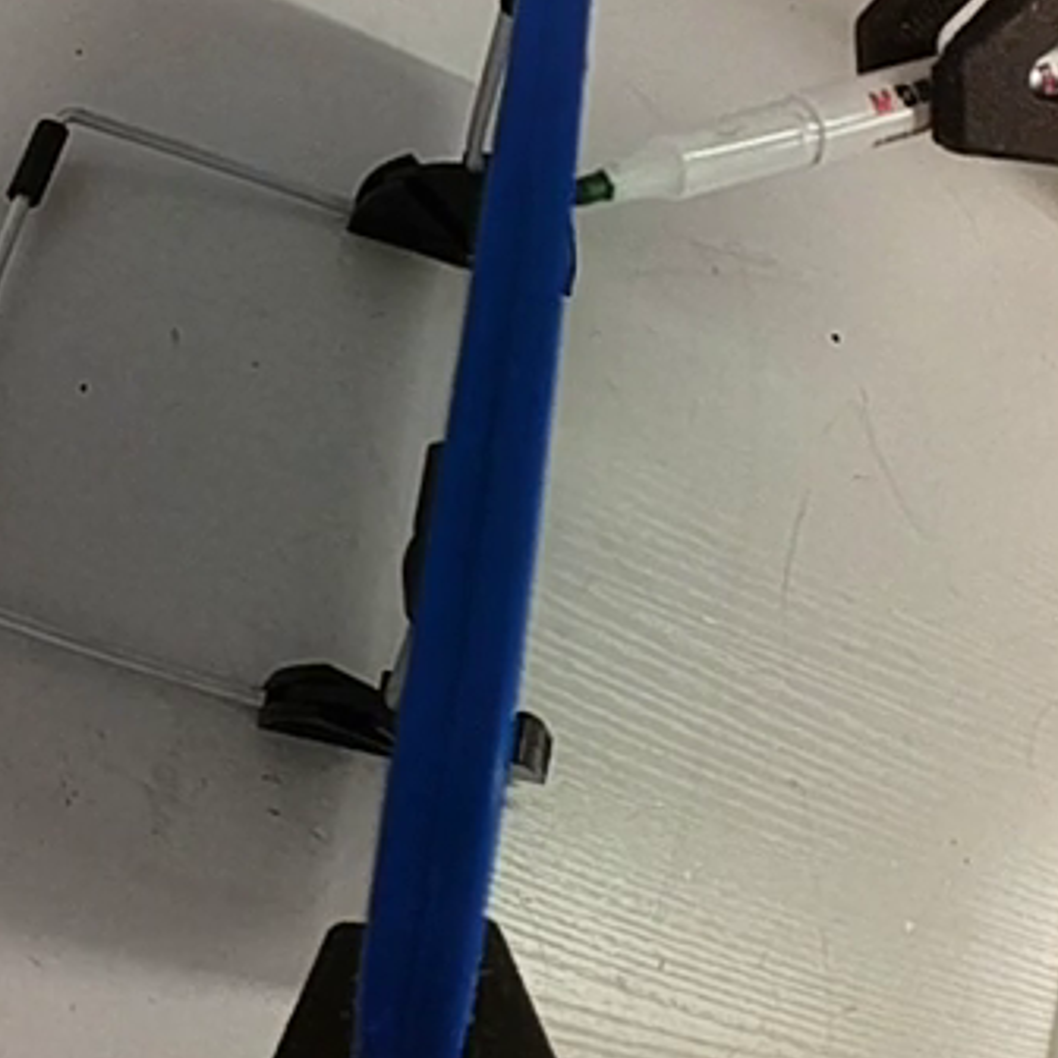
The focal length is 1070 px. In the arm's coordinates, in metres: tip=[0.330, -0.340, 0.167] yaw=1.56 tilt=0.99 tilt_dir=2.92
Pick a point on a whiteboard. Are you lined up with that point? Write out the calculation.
Whiteboard: at (508, 401)
Where the gripper would land if lowered straight down: (212, 954)
Error right in the image: about -0.012 m, after correcting for the viewing angle (in raw pixels, the point is right of the landing spot)
Error up in the image: about 0.030 m
Image right, in the arm's axes = (cos(yaw), sin(yaw)) = (cos(1.56), sin(1.56)) = (0.011, 1.000)
Image up, in the arm's axes = (-sin(yaw), cos(yaw)) = (-1.000, 0.011)
Move = error right * image right + error up * image up = -0.012 * (0.011, 1.000) + 0.030 * (-1.000, 0.011) = (-0.030, -0.012) m
New position = tip + move = (0.330, -0.340) + (-0.030, -0.012) = (0.300, -0.352) m
Distance to move = sqrt((-0.030)^2 + (-0.012)^2) = 0.032 m
Lined up (within 0.02 m)? 0.032 >= 0.02, so no
